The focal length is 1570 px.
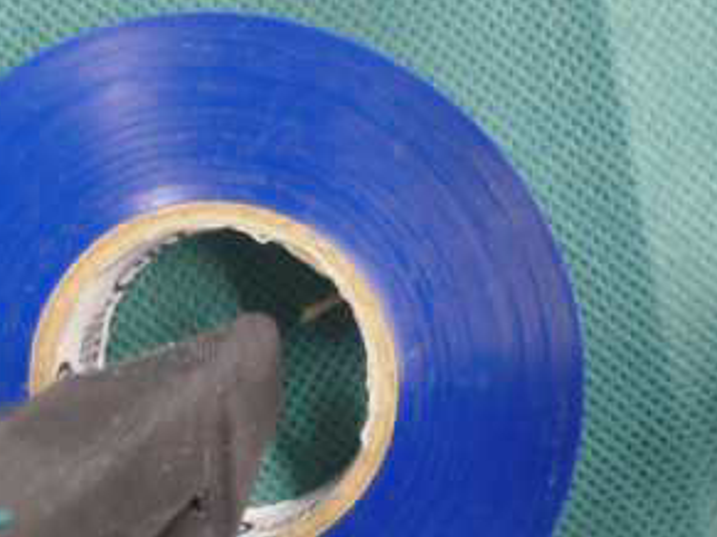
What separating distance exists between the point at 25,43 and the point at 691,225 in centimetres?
7.7

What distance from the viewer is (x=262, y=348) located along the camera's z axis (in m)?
0.165

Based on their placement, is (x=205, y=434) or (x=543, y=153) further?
(x=543, y=153)

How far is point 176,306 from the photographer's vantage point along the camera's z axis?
0.178 m

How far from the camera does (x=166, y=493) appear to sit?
0.138 m

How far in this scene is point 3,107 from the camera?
16.0 cm

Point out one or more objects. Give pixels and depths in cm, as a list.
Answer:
- blue tape roll (442, 205): 15.7 cm

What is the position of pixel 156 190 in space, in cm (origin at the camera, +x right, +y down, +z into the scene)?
(-2.0, -0.8, 16.0)

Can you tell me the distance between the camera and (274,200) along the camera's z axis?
6.24 inches

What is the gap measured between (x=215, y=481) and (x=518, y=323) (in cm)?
3.4

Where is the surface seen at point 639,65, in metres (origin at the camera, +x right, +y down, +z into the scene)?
(0.031, -0.023, 0.173)

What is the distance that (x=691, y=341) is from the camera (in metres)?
0.173

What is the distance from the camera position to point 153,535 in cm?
14.0

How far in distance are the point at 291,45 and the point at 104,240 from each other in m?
0.027

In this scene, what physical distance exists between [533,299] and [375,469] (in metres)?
0.023

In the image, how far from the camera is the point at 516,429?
0.157m
